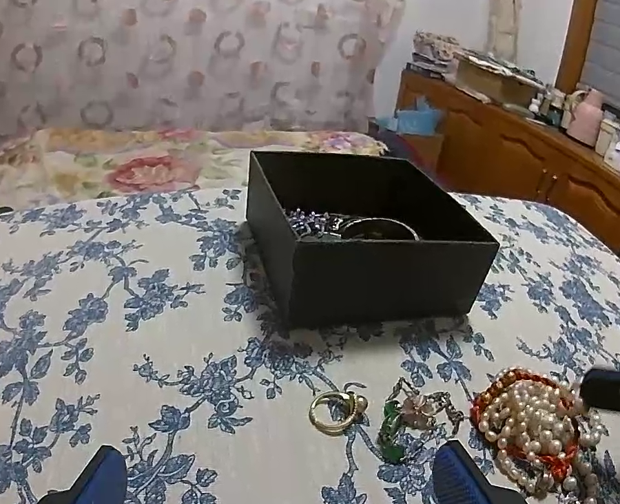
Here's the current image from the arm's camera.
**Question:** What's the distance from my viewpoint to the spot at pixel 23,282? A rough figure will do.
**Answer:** 23 centimeters

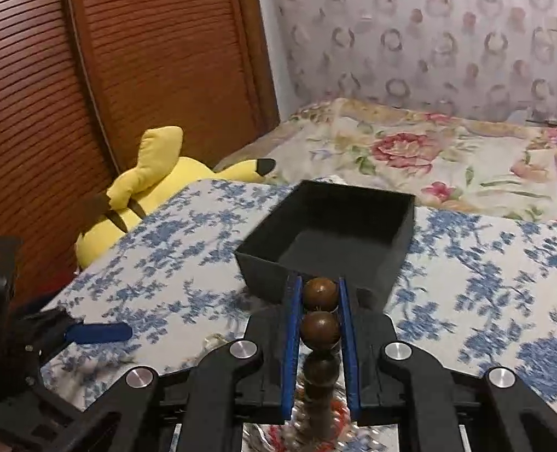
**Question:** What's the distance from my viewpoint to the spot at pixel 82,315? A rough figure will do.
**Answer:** 35 centimeters

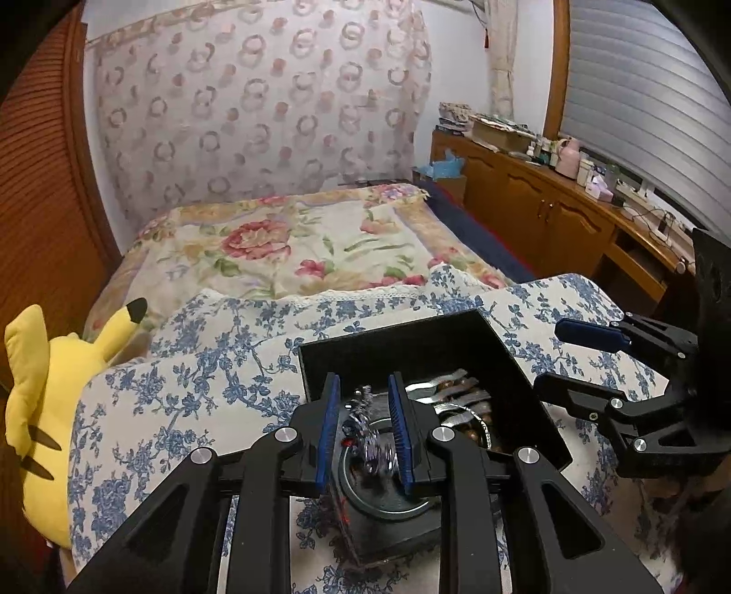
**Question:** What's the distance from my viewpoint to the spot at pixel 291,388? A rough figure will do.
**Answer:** 21 centimeters

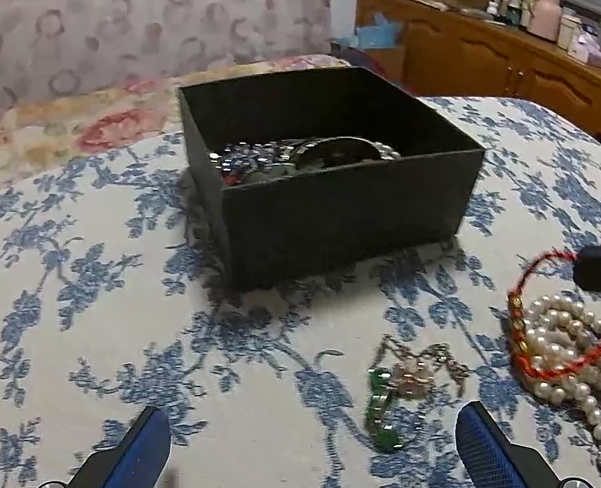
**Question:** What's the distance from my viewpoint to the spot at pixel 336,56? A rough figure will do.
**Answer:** 144 centimeters

